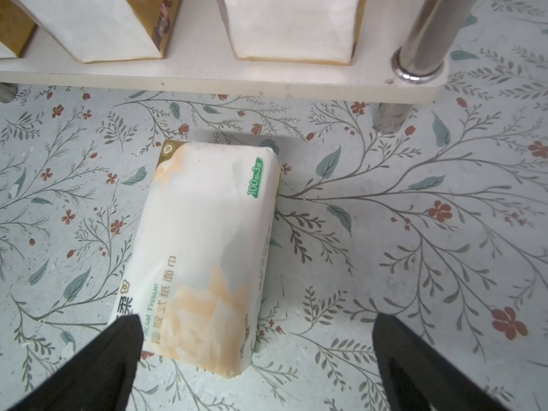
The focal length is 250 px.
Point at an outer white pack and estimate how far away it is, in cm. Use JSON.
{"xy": [291, 12], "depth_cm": 14.8}
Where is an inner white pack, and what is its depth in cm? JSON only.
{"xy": [193, 276], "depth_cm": 15.5}
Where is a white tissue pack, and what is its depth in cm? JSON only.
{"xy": [106, 11], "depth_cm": 17.3}
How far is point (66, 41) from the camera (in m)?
0.203
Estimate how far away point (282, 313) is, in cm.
19.4
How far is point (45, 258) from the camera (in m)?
0.248
